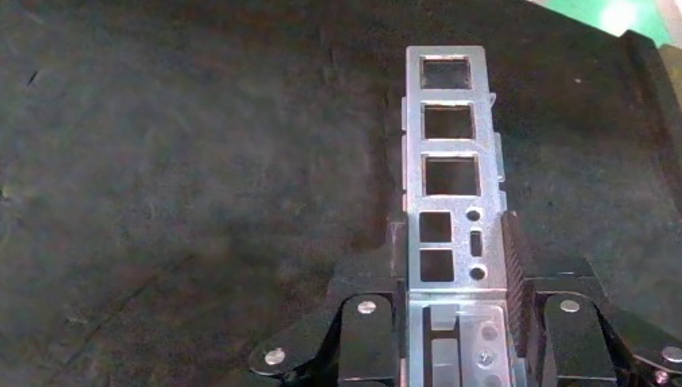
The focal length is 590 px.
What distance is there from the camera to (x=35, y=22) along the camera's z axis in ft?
0.670

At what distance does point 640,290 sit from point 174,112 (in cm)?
22.9

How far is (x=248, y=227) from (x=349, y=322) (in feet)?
0.308

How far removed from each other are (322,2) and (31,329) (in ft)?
0.567

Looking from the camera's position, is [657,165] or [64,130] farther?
[657,165]

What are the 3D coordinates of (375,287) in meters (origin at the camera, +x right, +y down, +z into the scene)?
(0.008, 0.021, 0.128)

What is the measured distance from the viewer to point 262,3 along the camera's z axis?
250 millimetres

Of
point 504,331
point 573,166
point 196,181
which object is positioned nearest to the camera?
point 504,331

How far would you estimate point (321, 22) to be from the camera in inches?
10.21

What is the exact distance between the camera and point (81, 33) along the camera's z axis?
0.209 m

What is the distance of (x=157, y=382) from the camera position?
6.66 inches

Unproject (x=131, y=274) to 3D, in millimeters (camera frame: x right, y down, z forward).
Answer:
(-60, 24, 180)

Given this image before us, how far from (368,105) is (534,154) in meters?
0.093

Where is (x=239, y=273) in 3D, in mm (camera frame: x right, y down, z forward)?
(-32, 26, 194)

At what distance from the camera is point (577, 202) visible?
0.285 metres

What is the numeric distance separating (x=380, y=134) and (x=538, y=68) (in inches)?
4.99

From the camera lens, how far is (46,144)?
0.616 ft

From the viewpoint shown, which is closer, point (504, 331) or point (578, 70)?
point (504, 331)

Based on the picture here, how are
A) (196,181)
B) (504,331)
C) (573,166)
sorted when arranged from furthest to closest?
(573,166) → (196,181) → (504,331)

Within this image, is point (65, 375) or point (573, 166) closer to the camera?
point (65, 375)

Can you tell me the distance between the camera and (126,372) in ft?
0.549

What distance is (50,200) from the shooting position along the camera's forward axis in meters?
0.181

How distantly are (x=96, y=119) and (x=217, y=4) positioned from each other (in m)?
0.071
